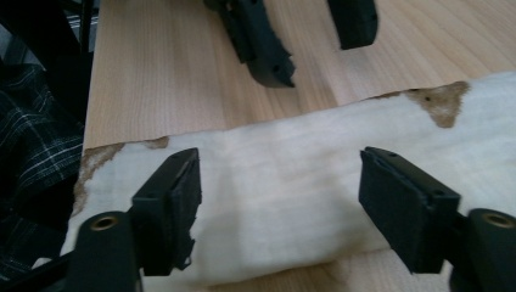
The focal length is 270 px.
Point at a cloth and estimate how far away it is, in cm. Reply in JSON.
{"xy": [284, 220], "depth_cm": 12.3}
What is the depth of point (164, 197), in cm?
6.8
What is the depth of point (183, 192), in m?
0.077
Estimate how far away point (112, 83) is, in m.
0.169
